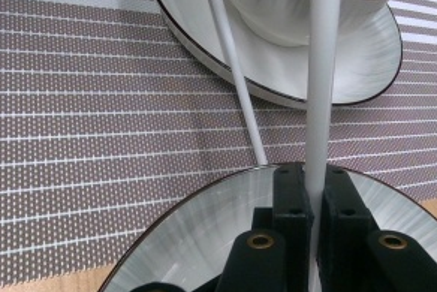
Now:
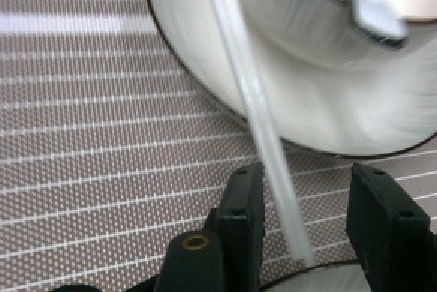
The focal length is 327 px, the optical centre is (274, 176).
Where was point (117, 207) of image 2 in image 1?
[113, 138]
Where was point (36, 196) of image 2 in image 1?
[43, 123]
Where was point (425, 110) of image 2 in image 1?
[369, 84]
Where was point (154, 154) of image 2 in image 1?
[146, 102]
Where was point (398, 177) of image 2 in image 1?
[350, 139]
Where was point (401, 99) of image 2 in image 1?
[351, 78]
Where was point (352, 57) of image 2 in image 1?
[308, 26]
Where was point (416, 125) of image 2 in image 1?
[362, 92]
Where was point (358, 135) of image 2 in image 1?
hidden
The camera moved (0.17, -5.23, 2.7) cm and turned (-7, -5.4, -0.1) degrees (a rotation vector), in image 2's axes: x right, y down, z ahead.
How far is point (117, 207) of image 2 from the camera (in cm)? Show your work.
Same point in image 1: (113, 138)
Lens distortion: small
Without the rotation = (113, 138) rotated by (7, 5.4, 0.1) degrees = (147, 99)
Shift in y = 99 − 207 = -108 px
Pixels from centre = 99 − 176 = -77 px
Depth = (focal length × move down − pixels from centre × move ahead) / shift = (327 × (-5.23) − (-77) × 2.7) / (-108) = (-1710.21 − (-207.9)) / (-108) = -1502.31 / (-108) = 13.9 cm
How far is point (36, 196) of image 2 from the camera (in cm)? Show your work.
Same point in image 1: (43, 123)
Lens distortion: small
Without the rotation = (43, 123) rotated by (7, 5.4, 0.1) degrees = (81, 85)
Shift in y = 85 − 196 = -111 px
Pixels from centre = 85 − 176 = -91 px
Depth = (focal length × move down − pixels from centre × move ahead) / shift = (327 × (-5.23) − (-91) × 2.7) / (-111) = (-1710.21 − (-245.7)) / (-111) = -1464.51 / (-111) = 13.2 cm
